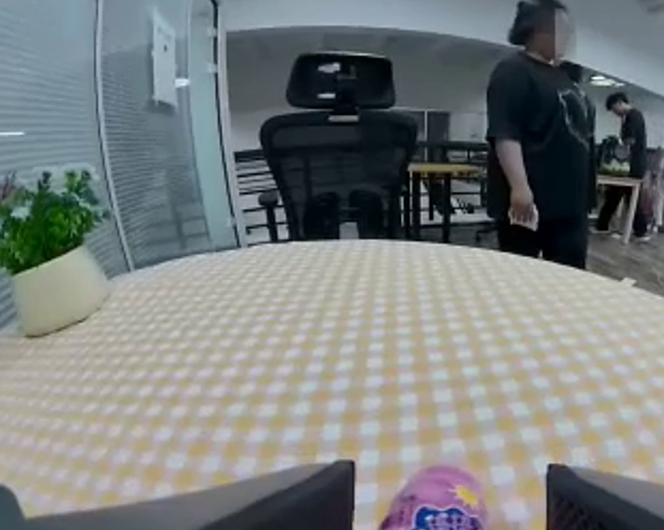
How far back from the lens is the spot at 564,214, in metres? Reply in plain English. The camera is separated from the spot at 564,214 by 1.053 m.
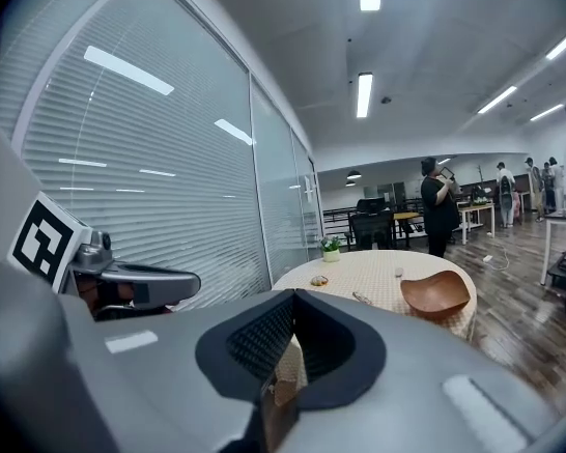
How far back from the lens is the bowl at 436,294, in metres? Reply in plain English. The camera is separated from the bowl at 436,294 by 0.382 m.
